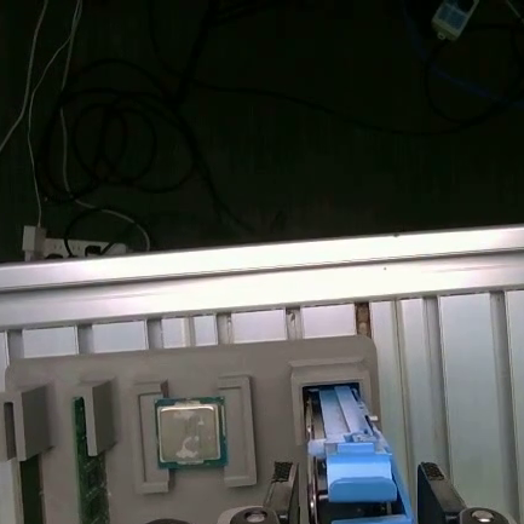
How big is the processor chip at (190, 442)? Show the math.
Real size ≈ 3.7 cm
Opposite edges: (189, 398), (192, 466)
Size in the image = sqrt((192 - 189)^2 + (466 - 398)^2) = 68 px
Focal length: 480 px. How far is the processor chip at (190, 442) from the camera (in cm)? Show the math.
Distance = focal length * real size / size in the image = 480 * 3.7 / 68 = 26.1 cm
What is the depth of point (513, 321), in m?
0.28
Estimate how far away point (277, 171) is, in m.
1.11
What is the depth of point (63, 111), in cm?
110.2
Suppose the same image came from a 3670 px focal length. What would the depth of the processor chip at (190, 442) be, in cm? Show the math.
Distance = focal length * real size / size in the image = 3670 * 3.7 / 68 = 199.7 cm
